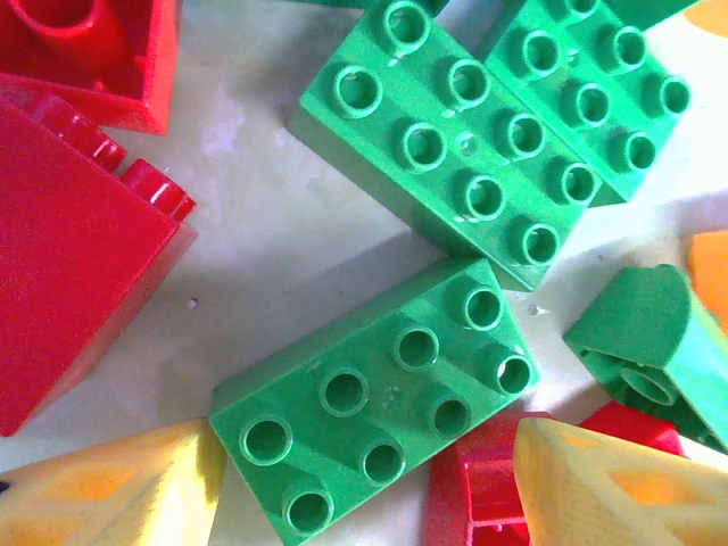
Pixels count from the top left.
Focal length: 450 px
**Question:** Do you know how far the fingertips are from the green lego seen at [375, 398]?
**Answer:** roughly 0.9 centimetres

